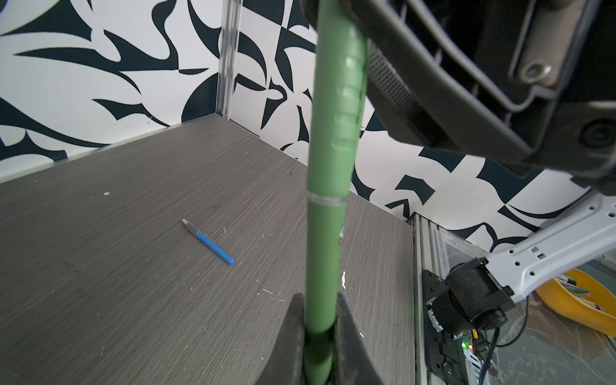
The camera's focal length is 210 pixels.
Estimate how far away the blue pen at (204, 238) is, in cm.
38.6
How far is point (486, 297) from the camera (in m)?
0.334
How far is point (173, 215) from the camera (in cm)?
39.7
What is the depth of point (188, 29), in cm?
54.0
